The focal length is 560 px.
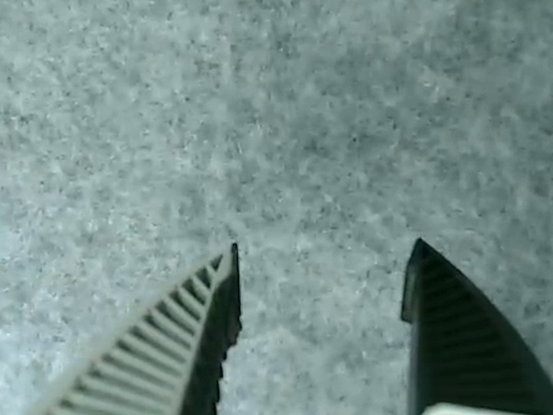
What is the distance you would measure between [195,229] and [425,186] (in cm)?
6.8

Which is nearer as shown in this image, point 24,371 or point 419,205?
point 419,205

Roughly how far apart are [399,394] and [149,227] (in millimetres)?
90

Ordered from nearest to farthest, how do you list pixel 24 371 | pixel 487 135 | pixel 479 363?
pixel 479 363
pixel 487 135
pixel 24 371

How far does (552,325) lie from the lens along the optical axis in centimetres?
16.2

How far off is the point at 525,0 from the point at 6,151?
0.490 ft

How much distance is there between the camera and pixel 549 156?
15.1cm

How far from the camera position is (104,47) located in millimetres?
155

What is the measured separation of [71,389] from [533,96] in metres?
0.130

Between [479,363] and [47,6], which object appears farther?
[47,6]

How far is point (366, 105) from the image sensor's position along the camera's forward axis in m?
0.152

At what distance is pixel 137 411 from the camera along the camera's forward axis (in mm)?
83

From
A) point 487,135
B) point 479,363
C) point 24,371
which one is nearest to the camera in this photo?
point 479,363

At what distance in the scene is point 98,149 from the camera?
0.162 metres

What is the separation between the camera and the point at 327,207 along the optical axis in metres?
0.159

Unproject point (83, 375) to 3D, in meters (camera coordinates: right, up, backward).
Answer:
(-0.030, -0.026, -0.090)

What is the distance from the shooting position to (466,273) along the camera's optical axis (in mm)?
160

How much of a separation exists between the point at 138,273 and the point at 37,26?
0.246 feet

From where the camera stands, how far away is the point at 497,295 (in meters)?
0.161

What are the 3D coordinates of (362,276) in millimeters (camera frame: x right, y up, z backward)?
(25, -20, -163)

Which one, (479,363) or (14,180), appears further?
(14,180)

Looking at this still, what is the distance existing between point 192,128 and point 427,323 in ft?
0.291

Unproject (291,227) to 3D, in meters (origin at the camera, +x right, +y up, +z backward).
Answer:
(0.004, -0.006, -0.162)
